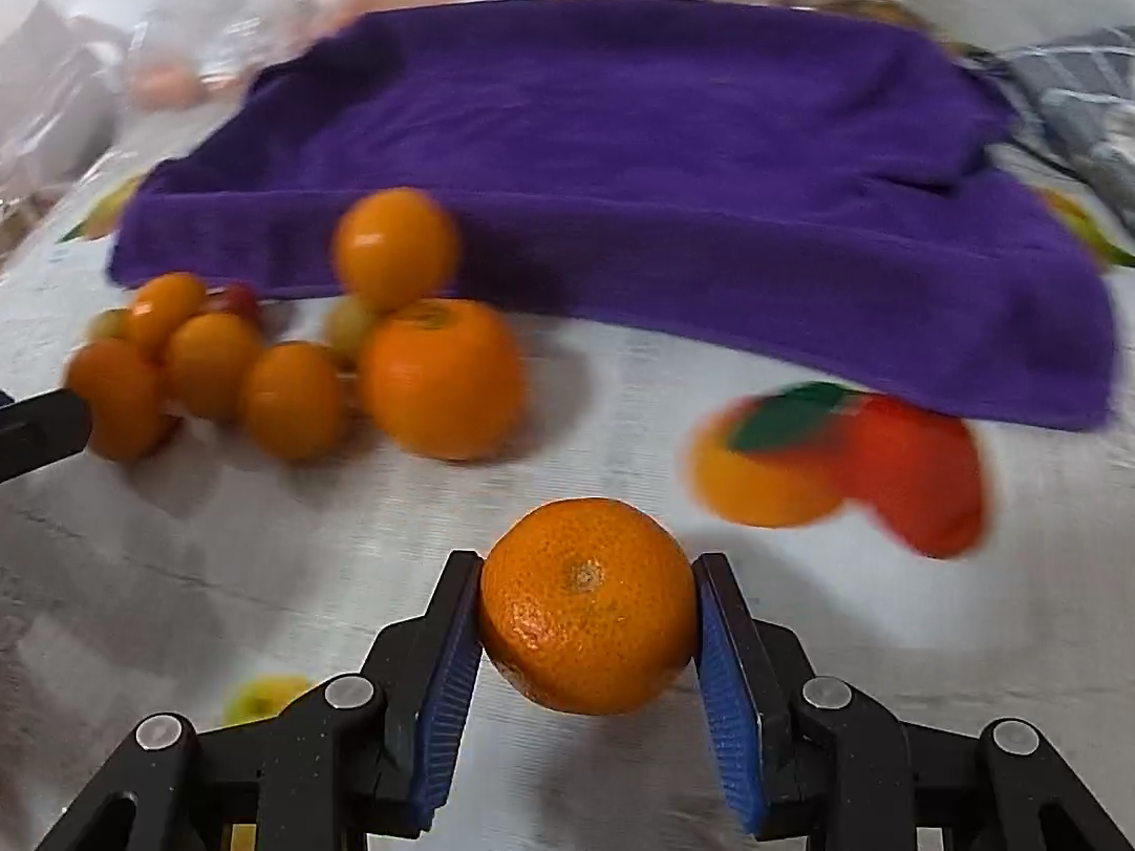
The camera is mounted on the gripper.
Input: The tangerine at (589, 593) less wide than 6 centimetres?
Output: yes
Input: Can you see whether the grey checked cloth at (1061, 86) or the tangerine at (589, 593) is farther from the camera?
Output: the grey checked cloth
Input: In three-dimensional space, how far apart are the tangerine at (589, 593) and the purple towel at (775, 182)? Measure in cm. A rough figure will do. Write numbers in words.
Output: nineteen centimetres
